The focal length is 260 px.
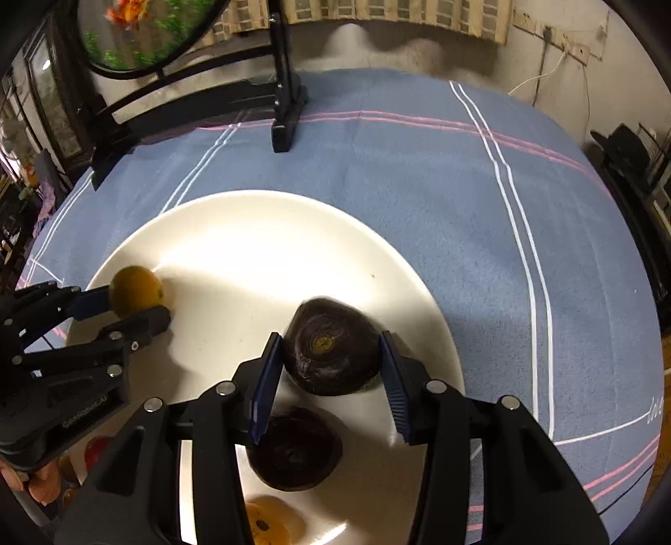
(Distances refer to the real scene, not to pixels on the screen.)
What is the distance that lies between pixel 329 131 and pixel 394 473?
283 millimetres

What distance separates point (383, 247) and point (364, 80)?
336mm

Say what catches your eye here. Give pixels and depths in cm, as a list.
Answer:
- dark purple passion fruit (331, 350): 10.2 cm
- plate (260, 235): 15.4 cm

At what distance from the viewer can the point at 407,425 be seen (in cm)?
6.4

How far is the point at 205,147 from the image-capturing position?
263mm

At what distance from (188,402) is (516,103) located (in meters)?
0.51

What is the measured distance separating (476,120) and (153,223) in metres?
0.34

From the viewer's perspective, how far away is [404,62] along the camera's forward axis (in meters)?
0.62

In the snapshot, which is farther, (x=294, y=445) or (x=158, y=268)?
(x=158, y=268)

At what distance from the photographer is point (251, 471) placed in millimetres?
99

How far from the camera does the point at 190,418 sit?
0.06m

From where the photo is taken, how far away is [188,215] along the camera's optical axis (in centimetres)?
15.6

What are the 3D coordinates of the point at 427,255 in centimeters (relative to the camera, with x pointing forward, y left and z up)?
(15.4, -5.9, 1.1)

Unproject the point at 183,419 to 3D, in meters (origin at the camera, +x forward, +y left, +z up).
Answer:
(0.061, 0.046, -0.046)

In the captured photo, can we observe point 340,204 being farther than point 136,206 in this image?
No

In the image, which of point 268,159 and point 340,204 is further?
point 268,159

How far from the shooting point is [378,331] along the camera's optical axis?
124 mm

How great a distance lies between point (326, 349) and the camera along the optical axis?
10.3 centimetres
